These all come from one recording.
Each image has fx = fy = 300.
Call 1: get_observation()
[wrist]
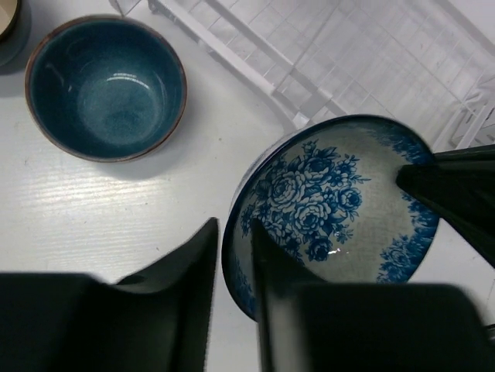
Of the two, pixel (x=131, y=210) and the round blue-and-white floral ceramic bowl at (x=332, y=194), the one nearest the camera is the round blue-and-white floral ceramic bowl at (x=332, y=194).
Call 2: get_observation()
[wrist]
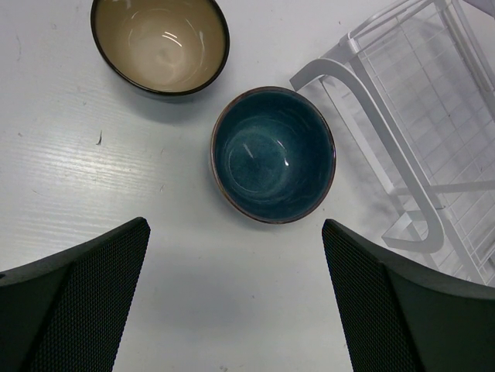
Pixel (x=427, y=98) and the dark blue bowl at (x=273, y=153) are 300 millimetres apart.
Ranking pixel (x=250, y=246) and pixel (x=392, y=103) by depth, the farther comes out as pixel (x=392, y=103).
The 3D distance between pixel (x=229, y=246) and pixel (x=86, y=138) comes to 190 millimetres.
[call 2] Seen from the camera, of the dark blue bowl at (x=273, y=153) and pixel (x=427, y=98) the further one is pixel (x=427, y=98).
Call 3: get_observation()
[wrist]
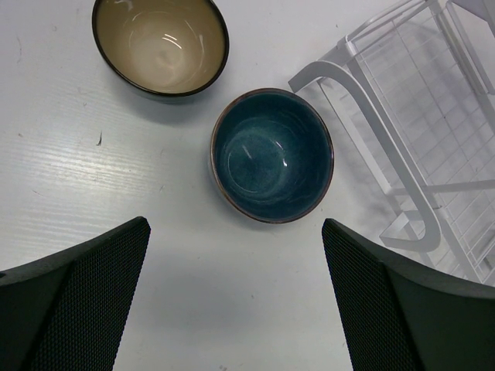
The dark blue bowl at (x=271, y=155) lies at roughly 372 millimetres from the camera.
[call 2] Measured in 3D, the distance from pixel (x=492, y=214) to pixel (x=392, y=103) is 273 millimetres.
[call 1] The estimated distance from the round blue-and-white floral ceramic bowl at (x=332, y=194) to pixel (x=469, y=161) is 72 millimetres.
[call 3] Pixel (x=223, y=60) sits 297 millimetres from the camera.
